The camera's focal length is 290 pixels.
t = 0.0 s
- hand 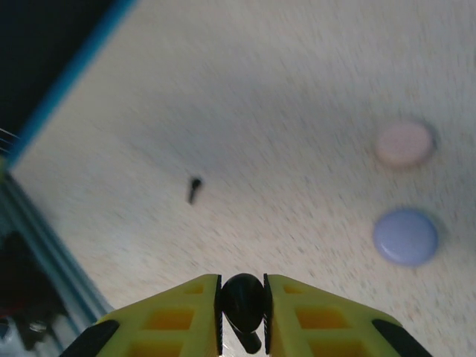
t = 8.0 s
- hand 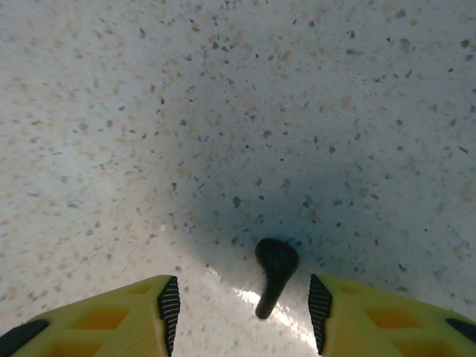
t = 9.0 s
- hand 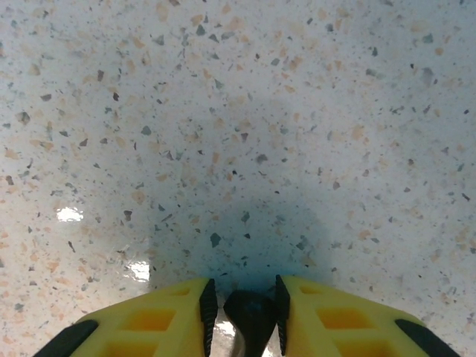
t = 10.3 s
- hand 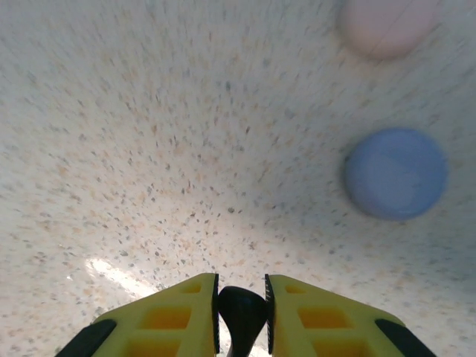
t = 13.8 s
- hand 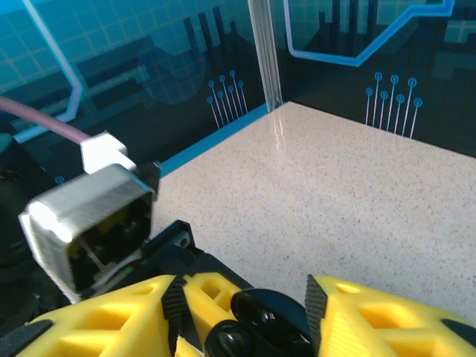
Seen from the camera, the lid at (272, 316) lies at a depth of 12.7 cm.
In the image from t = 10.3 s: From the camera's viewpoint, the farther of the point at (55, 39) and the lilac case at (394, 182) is the point at (55, 39).
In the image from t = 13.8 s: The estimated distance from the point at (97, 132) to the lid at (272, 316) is 66.7 cm.
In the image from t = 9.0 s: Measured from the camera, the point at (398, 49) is 8.3 cm away.
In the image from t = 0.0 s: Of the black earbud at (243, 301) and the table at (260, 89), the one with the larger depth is the table.
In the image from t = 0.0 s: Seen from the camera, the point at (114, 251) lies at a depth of 38.8 cm.
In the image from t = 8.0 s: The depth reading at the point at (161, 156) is 12.3 cm.
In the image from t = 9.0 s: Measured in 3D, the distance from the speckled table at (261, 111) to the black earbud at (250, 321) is 6.1 cm.
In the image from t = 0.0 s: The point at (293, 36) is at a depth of 39.3 cm.
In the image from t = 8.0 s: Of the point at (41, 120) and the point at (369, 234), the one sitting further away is the point at (41, 120).
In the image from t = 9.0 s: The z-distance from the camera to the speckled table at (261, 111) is 8.5 cm.
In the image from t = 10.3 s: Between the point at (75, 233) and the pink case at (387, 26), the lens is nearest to the pink case at (387, 26).
